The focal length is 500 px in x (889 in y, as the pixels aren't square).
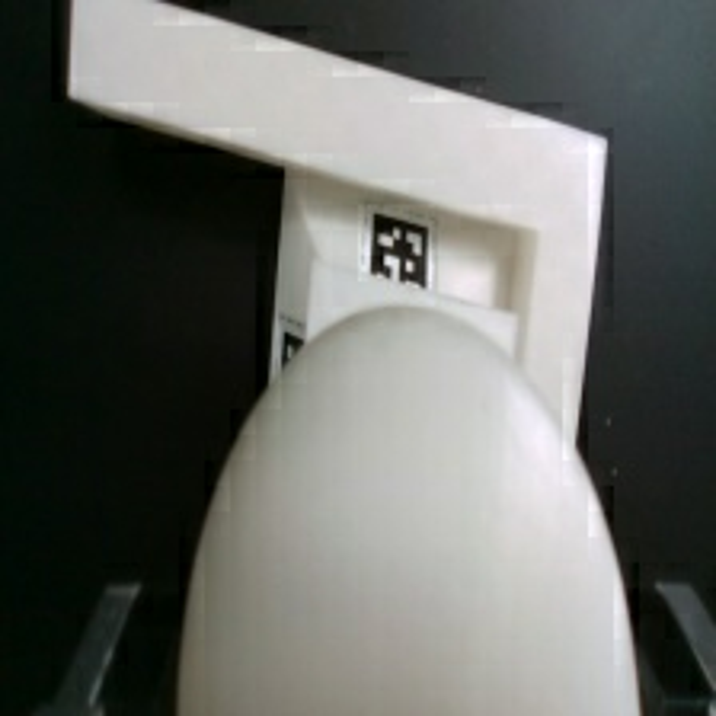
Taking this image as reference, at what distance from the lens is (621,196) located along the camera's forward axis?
201 mm

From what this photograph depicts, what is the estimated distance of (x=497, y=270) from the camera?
0.191 meters

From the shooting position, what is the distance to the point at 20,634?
20.3 cm

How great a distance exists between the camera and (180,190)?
194mm

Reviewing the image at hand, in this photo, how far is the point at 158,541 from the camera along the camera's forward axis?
20.3 cm

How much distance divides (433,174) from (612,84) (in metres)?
0.083

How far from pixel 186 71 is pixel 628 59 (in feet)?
0.538

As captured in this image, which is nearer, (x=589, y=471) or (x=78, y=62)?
(x=78, y=62)

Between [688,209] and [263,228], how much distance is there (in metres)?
0.169

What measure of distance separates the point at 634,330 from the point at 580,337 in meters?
0.045

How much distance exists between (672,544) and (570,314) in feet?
0.285

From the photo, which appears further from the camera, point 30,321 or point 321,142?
point 30,321

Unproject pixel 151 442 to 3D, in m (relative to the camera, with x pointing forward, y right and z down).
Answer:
(0.200, -0.083, 0.020)

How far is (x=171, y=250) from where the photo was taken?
195mm

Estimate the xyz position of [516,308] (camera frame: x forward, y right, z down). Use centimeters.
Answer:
(18.7, 5.7, -0.9)

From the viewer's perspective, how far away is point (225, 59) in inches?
6.38

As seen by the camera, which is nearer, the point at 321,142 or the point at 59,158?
the point at 321,142

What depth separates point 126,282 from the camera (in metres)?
0.195

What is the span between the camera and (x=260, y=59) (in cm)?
16.3

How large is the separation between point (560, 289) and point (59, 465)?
0.632ft

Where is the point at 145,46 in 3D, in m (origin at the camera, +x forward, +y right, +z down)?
(0.161, -0.069, -0.054)
